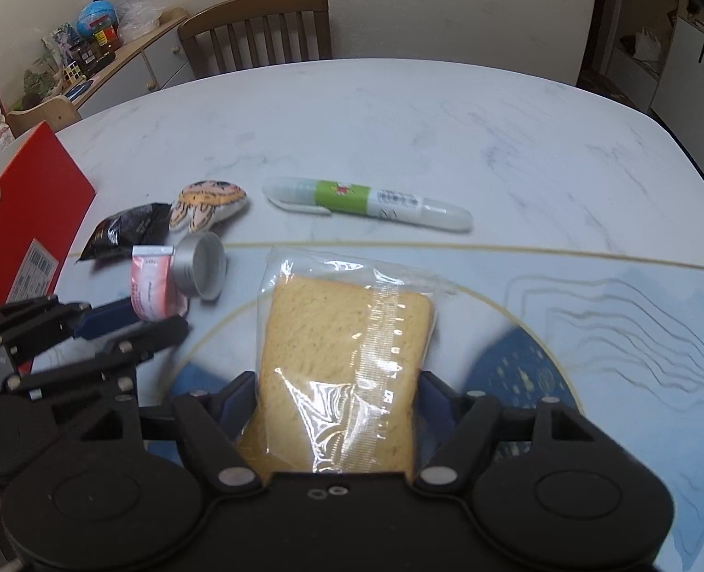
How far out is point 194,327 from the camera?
0.634 ft

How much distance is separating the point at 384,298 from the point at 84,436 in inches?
4.78

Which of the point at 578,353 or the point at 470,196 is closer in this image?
the point at 578,353

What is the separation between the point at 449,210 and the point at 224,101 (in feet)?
0.990

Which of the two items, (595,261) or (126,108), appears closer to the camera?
(595,261)

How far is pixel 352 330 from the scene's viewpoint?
140 millimetres

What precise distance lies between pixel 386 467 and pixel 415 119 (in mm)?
280

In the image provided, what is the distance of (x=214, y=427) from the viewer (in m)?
0.071

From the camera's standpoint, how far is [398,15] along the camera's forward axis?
78.1 cm

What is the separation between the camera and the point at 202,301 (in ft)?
0.663

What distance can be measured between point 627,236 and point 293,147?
0.946ft

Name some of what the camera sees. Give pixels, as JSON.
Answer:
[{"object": "wooden chair", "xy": [253, 4]}]

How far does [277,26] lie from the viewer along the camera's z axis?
2.577 feet

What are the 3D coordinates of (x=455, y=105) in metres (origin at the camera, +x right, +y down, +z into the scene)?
(0.103, -0.178, 0.295)

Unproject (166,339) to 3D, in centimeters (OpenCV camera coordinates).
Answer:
(-10.3, 2.9, 16.9)

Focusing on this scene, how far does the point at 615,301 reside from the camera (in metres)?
0.179

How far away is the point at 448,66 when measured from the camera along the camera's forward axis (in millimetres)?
346

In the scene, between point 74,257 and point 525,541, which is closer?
point 525,541
